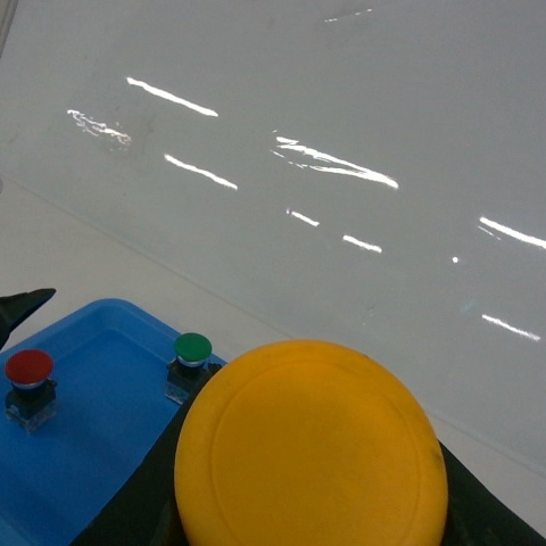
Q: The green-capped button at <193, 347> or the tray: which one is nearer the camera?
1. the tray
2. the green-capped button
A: 1. the tray
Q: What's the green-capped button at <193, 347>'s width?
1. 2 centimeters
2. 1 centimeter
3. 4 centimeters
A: 3. 4 centimeters
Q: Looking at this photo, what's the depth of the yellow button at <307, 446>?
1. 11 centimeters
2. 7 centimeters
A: 2. 7 centimeters
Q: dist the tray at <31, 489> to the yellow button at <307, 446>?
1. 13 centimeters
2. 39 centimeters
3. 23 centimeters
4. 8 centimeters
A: 2. 39 centimeters
